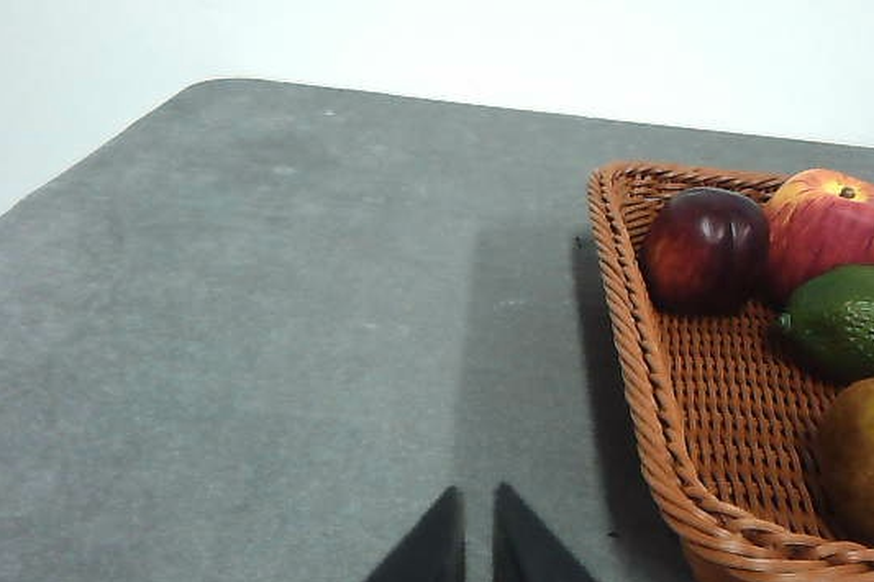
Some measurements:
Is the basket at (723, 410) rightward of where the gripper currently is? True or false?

True.

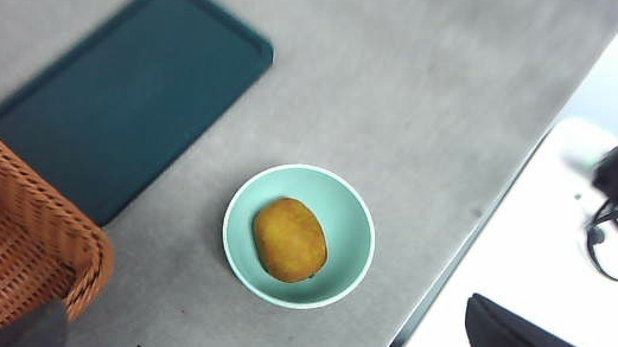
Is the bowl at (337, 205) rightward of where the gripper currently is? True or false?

True.

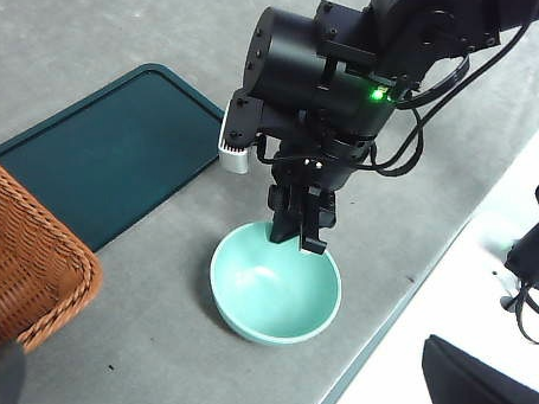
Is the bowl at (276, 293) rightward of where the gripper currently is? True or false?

True.

